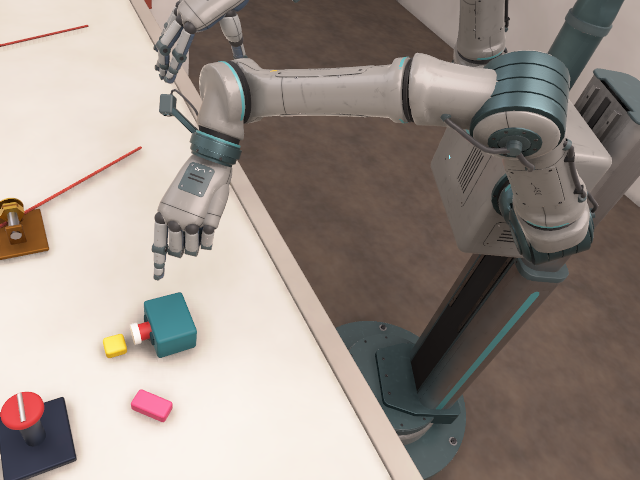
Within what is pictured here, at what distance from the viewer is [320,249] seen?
6.656ft

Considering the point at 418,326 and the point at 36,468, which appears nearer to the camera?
the point at 36,468

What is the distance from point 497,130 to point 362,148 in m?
2.084

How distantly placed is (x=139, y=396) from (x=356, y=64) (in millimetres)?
2830

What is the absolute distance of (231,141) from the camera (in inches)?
24.89

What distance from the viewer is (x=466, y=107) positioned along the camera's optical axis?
51.9 centimetres

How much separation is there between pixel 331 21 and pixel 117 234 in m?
3.045

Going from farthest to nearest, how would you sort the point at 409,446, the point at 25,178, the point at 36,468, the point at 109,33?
the point at 409,446, the point at 109,33, the point at 25,178, the point at 36,468

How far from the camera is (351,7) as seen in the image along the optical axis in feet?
12.349

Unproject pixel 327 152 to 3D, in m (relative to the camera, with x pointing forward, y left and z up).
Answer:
(2.479, -0.037, 0.426)

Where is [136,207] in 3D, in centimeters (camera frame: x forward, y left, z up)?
(96.6, 34.9, 6.2)

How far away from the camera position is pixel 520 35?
3.134 metres

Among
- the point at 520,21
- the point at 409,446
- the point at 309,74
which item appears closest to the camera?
the point at 309,74

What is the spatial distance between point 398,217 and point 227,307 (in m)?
1.507

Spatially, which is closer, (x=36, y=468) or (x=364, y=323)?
(x=36, y=468)

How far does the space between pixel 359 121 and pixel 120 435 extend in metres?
2.285

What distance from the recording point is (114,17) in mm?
1438

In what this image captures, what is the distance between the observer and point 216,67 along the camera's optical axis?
600mm

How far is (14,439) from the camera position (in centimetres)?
64.0

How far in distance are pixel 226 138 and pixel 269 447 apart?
1.399ft

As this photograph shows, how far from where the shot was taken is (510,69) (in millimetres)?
505

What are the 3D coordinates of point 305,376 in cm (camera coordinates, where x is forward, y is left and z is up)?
(79.8, 2.3, -21.4)

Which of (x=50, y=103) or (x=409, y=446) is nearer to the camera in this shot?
(x=50, y=103)
